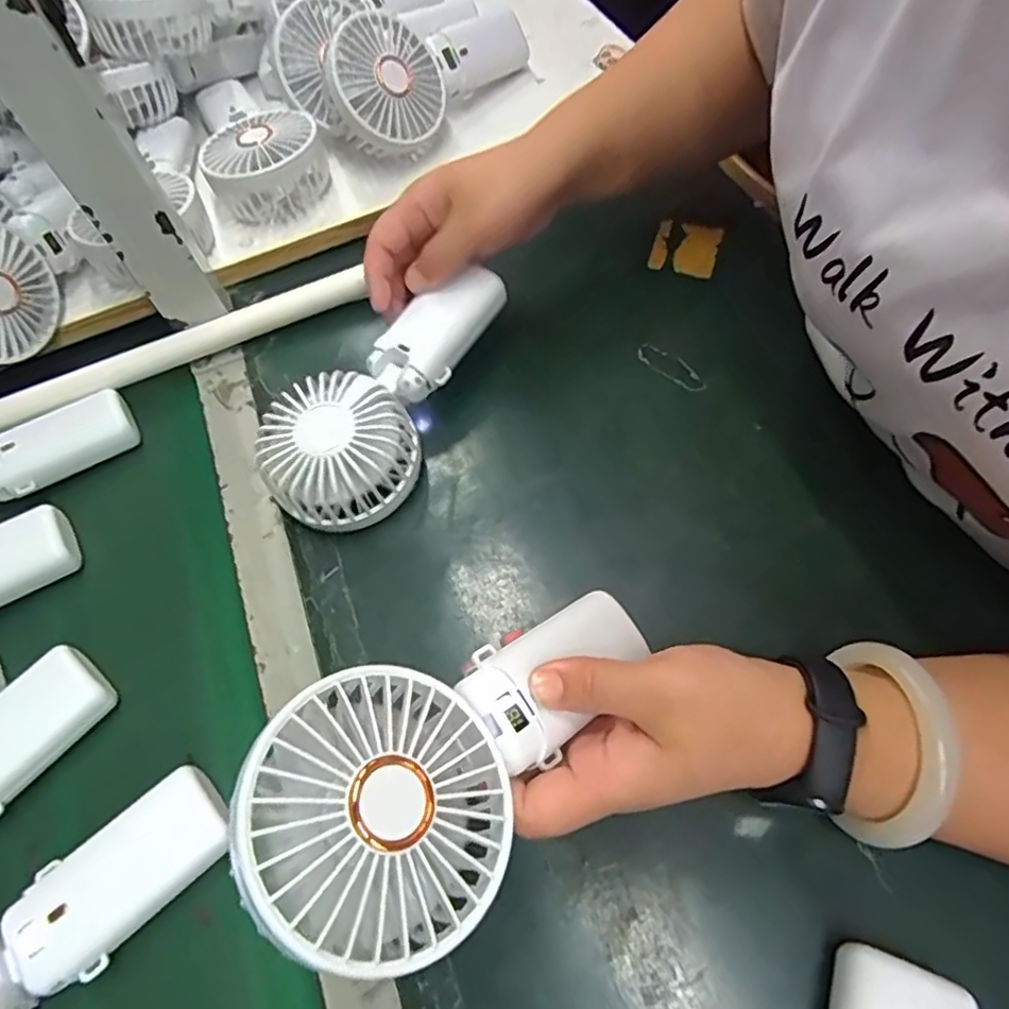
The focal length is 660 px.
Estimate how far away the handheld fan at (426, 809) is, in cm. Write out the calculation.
Edges: (602, 591), (357, 981)
True size ≈ 17.3 cm
Size in pixels = sqrt((602 - 357)^2 + (981 - 591)^2) = 461 px
Depth = focal length * true size / size in pixels = 660 * 17.3 / 461 = 24.8 cm
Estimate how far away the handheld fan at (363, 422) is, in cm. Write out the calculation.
Edges: (260, 475), (507, 298)
True size ≈ 17.6 cm
Size in pixels = sqrt((507 - 260)^2 + (475 - 298)^2) = 304 px
Depth = focal length * true size / size in pixels = 660 * 17.6 / 304 = 38.2 cm
